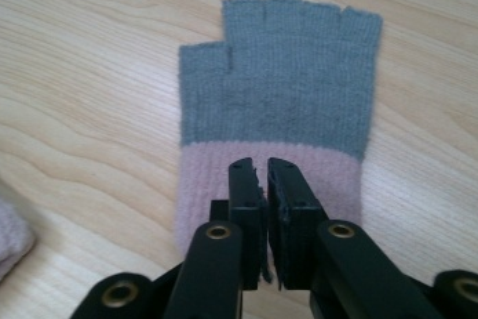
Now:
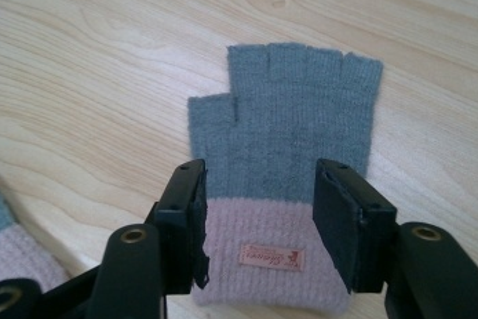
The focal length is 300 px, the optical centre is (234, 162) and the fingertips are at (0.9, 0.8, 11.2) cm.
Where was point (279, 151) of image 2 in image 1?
[277, 94]
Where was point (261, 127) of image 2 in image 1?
[257, 73]
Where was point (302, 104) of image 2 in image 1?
[300, 52]
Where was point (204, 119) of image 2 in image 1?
[196, 66]
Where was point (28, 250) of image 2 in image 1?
out of view
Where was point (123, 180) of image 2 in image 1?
[104, 132]
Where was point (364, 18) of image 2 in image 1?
out of view
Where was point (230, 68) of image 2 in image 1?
[224, 20]
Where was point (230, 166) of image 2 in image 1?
[224, 112]
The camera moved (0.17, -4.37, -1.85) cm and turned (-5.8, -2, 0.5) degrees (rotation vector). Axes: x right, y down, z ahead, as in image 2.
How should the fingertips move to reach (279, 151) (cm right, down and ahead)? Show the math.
Same point in image 1: (277, 94)
Lens distortion: small
With the camera's turn undone = (277, 94) rotated by (5.8, 2, -0.5) degrees = (288, 60)
Disparity in y = 60 - 151 = -91 px
Pixels from centre = 60 - 162 = -102 px
Depth = (focal length * move down - pixels from centre * move ahead) / disparity = (300 * (-4.37) - (-102) * (-1.85)) / (-91) = (-1311 - 188.7) / (-91) = -1499.7 / (-91) = 16.5 cm
Right of the camera = (x - centre x) * depth / focal length = (279 - 234) * 16.5 / 300 = 2.5 cm
Down from the camera = (y - centre y) * depth / focal length = (151 - 162) * 16.5 / 300 = -0.6 cm
From the fingertips = (right, down, depth) - fingertips = (2.5, -0.6, 16.5) - (0.9, 0.8, 11.2) = (1.6, -1.4, 5.3) cm
Between the fingers? no
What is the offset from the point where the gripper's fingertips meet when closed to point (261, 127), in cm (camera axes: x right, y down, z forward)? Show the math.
Same point in image 1: (257, 73)
Lens distortion: small
With the camera's turn undone = (257, 73) rotated by (5.8, 2, -0.5) degrees = (268, 38)
Disparity in y = 38 - 127 = -89 px
Pixels from centre = 38 - 162 = -124 px
Depth = (focal length * move down - pixels from centre * move ahead) / disparity = (300 * (-4.37) - (-124) * (-1.85)) / (-89) = (-1311 - 229.4) / (-89) = -1540.4 / (-89) = 17.3 cm
Right of the camera = (x - centre x) * depth / focal length = (261 - 234) * 17.3 / 300 = 1.6 cm
Down from the camera = (y - centre y) * depth / focal length = (127 - 162) * 17.3 / 300 = -2.0 cm
From the fingertips = (right, down, depth) - fingertips = (1.6, -2.0, 17.3) - (0.9, 0.8, 11.2) = (0.7, -2.8, 6.1) cm
Between the fingers? no
